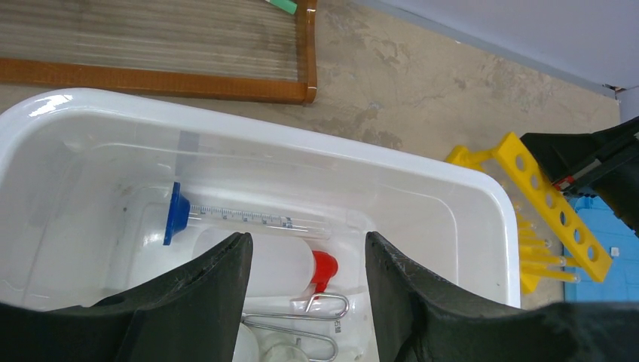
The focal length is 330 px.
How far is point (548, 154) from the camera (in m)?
0.395
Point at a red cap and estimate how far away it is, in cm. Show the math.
Location: (325, 260)
Opposite edges: (323, 291), (325, 252)
Span in pixels = √((325 − 323)² + (291 − 252)²) = 39 px
Actual span ≈ 4.5 cm
Depth = focal length × actual span ÷ span in pixels = 330 × 4.5 ÷ 39 = 38.1 cm
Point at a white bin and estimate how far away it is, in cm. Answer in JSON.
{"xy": [99, 147], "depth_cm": 19.9}
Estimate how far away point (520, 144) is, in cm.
39.9
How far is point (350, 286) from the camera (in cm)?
38.2
